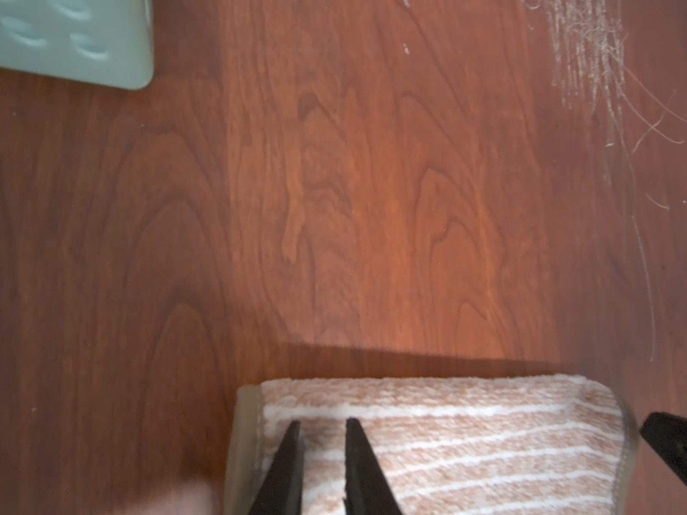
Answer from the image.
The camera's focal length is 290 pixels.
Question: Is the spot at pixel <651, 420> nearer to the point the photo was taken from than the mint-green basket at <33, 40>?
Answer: No.

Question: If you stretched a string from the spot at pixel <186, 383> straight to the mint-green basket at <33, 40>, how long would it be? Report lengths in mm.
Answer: That's roughly 109 mm.

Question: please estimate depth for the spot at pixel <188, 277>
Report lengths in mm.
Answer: About 109 mm.

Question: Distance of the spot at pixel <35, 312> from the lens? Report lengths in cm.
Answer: Roughly 8.9 cm from the viewpoint.

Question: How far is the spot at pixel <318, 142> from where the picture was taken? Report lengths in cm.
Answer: Its depth is about 13.8 cm.

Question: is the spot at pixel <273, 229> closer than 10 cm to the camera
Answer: No.

